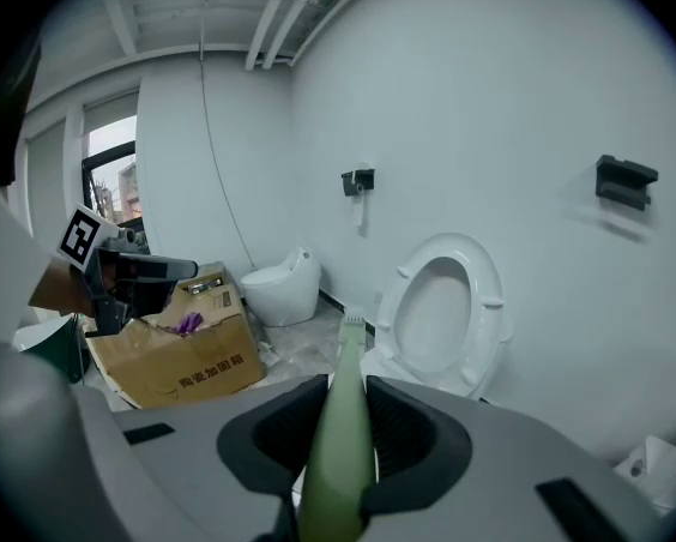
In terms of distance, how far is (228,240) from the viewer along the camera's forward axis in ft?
5.450

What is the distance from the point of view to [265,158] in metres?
1.644

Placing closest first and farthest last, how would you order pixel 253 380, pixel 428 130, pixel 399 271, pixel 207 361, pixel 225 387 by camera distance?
pixel 399 271
pixel 428 130
pixel 207 361
pixel 225 387
pixel 253 380

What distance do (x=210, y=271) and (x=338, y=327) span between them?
3.661 ft

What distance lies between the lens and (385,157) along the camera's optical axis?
2.802ft

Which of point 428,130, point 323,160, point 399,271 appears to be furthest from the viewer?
point 323,160

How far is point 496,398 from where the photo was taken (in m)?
0.532

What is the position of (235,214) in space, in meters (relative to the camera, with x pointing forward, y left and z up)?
(1.642, 1.000, 0.568)

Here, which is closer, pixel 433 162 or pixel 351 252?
pixel 433 162

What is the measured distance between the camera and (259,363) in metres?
0.929

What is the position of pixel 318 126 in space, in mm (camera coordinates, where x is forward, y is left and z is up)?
(1282, 172, 1173)

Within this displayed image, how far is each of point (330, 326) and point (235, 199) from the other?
1.496 m

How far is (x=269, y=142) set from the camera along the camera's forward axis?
63.49 inches

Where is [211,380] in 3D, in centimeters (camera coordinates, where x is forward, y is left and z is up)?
(74.4, 67.2, -55.3)

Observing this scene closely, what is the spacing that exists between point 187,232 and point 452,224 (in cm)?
204.1

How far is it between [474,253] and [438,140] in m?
0.568

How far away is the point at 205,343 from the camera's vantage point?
715 mm

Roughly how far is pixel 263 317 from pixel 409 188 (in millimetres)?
1390

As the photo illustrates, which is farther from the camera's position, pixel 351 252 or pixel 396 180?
pixel 351 252

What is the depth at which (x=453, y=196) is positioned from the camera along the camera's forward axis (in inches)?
24.41

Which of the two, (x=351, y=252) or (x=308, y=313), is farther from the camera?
(x=308, y=313)

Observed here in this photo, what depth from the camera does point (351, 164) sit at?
1.083 metres

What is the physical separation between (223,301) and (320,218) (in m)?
1.005
